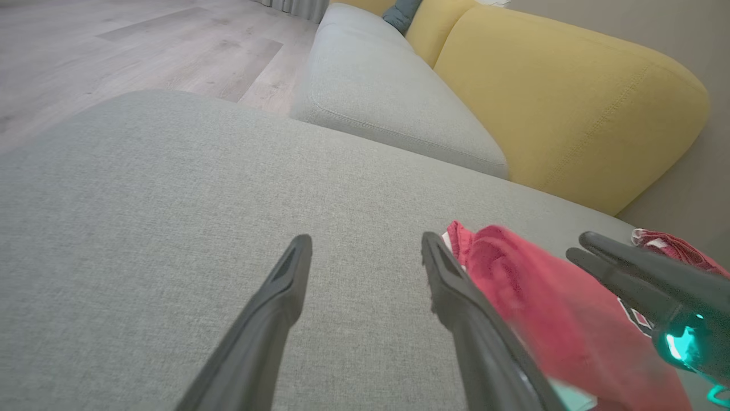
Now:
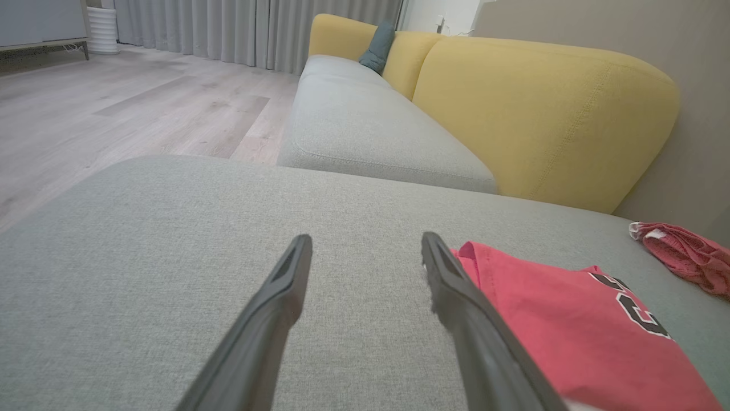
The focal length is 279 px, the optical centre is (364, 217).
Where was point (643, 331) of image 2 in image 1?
[639, 333]
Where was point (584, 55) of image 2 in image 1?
[624, 48]
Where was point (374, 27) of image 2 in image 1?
out of view
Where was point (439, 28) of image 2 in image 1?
out of view
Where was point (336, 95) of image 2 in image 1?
[357, 51]
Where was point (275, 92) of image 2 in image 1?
[290, 38]
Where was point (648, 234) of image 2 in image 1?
[649, 242]
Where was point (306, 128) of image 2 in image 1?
[324, 82]
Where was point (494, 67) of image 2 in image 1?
[528, 46]
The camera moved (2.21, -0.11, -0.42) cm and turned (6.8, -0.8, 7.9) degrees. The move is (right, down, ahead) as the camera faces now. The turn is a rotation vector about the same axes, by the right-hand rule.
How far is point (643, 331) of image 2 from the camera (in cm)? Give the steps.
In image 1: (639, 333)
Lens distortion: too large to triangulate
Estimated depth ≈ 21.7 cm
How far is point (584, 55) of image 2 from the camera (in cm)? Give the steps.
In image 1: (624, 48)
Lens distortion: too large to triangulate
Estimated depth ≈ 62.3 cm
